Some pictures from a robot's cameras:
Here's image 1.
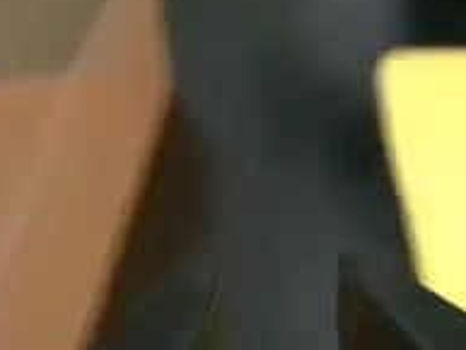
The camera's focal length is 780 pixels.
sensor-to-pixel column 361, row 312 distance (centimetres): 9.3
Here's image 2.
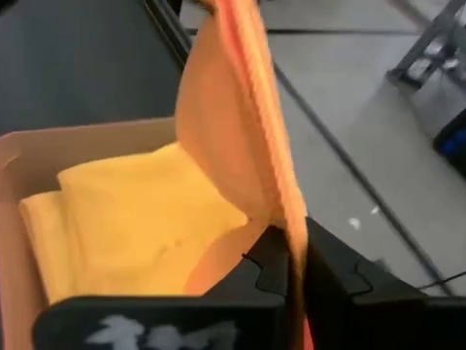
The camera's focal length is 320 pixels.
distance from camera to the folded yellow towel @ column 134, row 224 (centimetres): 19.1
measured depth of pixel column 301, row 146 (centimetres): 147.7
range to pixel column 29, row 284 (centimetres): 18.4
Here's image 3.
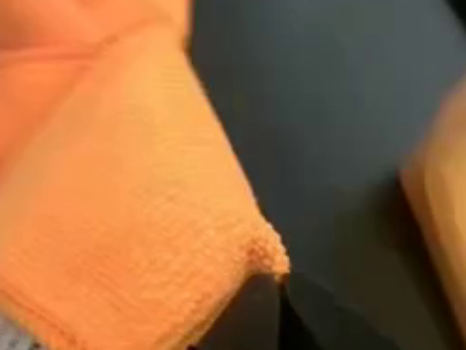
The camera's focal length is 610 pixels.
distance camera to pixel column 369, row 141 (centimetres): 35.6
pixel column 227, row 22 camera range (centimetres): 36.1
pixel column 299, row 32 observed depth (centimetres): 38.9
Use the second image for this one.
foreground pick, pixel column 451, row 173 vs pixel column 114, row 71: pixel column 114, row 71
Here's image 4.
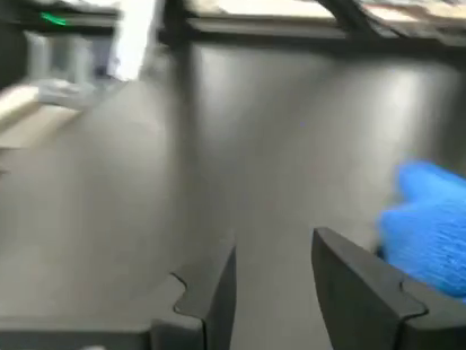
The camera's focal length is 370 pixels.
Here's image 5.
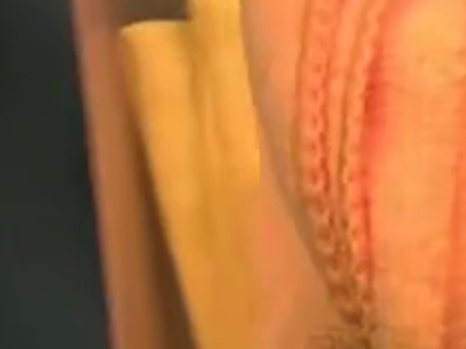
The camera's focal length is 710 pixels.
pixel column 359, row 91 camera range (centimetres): 7.7
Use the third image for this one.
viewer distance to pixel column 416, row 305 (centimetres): 29.5
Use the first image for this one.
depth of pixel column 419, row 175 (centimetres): 26.3
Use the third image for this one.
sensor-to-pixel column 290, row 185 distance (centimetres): 30.3
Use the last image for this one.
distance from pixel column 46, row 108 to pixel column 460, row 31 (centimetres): 23.1
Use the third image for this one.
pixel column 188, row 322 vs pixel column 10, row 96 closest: pixel column 188, row 322
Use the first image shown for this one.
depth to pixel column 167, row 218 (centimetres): 28.2
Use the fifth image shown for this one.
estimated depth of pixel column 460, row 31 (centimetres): 7.4
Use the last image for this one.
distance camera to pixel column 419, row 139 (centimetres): 7.3
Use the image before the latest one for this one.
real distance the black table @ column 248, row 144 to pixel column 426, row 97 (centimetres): 16.1
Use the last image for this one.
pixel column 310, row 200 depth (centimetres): 8.1
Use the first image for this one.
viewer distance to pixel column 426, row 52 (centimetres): 31.8
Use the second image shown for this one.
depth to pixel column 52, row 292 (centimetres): 17.8
